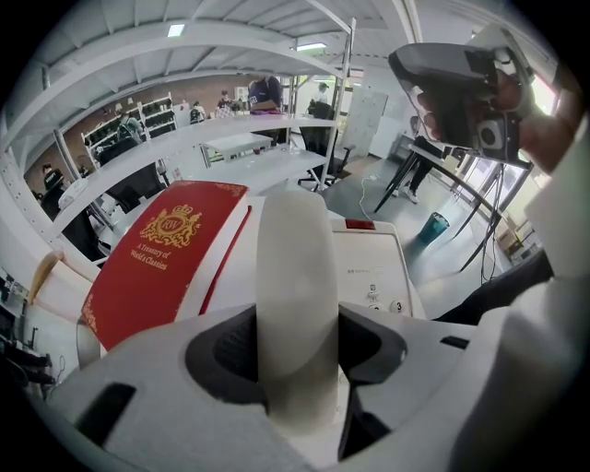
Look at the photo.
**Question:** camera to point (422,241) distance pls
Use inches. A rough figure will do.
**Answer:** About 47 inches.

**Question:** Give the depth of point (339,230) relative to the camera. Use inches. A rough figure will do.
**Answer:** About 6 inches.

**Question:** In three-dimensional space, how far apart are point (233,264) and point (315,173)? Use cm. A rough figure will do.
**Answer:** About 165 centimeters.

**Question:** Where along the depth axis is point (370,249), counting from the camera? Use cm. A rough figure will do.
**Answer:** About 14 centimeters.

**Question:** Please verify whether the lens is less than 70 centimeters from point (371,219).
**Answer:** No.

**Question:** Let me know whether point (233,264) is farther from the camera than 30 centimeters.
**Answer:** No.

